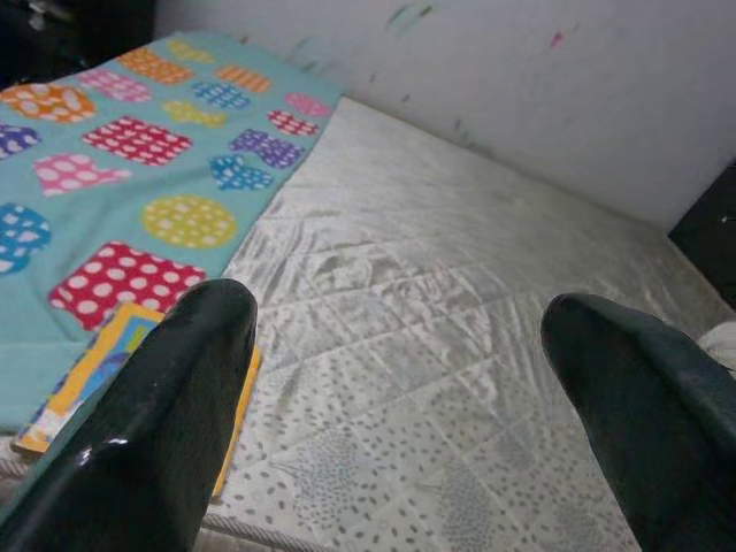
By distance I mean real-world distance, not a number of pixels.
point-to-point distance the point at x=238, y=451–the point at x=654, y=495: 45.2 centimetres
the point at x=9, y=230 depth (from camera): 54.9 centimetres
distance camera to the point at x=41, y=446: 37.8 centimetres
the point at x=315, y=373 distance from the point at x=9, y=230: 39.8 centimetres
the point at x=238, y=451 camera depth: 46.0 centimetres
